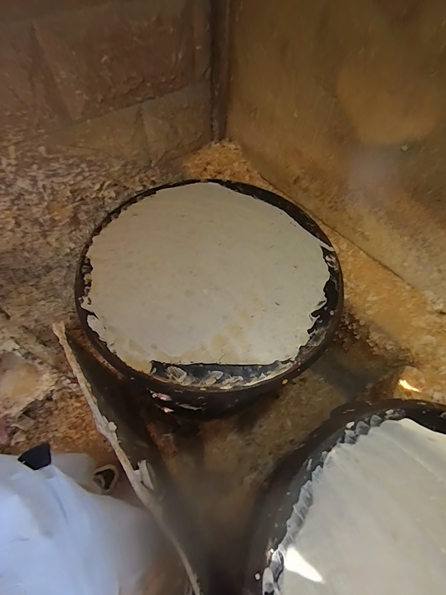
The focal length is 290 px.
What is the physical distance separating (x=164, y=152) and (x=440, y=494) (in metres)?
1.121

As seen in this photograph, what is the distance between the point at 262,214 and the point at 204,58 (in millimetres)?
529

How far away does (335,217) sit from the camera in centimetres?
90.8

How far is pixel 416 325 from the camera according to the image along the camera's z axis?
0.760 m

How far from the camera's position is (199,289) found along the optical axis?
64.3 centimetres

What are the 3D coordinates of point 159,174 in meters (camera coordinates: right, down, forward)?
(-0.223, -0.427, 1.034)

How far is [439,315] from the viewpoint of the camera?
760 millimetres

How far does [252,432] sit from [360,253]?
29.50 inches

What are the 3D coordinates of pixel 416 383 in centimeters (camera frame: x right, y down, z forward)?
(43.8, 19.7, 63.6)

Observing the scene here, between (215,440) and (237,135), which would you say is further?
(237,135)

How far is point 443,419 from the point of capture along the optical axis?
51.9cm

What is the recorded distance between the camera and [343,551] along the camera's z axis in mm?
408

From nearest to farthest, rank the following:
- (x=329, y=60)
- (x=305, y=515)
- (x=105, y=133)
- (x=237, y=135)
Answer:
(x=305, y=515) < (x=329, y=60) < (x=105, y=133) < (x=237, y=135)

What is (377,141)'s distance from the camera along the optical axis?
2.311ft

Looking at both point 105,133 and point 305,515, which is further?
point 105,133

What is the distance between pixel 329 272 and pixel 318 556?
0.549m

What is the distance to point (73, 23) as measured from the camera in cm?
62.6

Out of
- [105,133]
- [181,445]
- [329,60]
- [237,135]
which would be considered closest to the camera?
[329,60]

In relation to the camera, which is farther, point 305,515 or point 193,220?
point 193,220

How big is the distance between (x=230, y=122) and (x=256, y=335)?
0.824 metres

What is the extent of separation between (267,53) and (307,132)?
222mm

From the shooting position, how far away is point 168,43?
78.0cm

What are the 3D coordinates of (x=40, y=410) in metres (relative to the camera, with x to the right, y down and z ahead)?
(-0.737, 0.460, 1.152)
